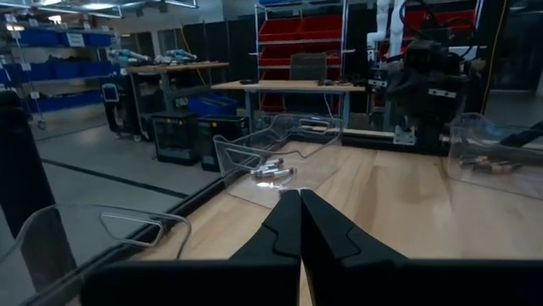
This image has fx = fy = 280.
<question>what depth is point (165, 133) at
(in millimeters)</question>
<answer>Its depth is about 2999 mm.</answer>
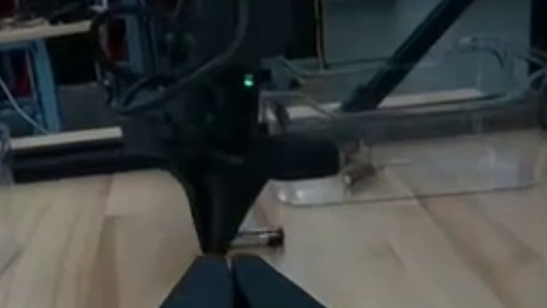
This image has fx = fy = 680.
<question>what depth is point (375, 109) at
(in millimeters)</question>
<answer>Its depth is about 749 mm.</answer>
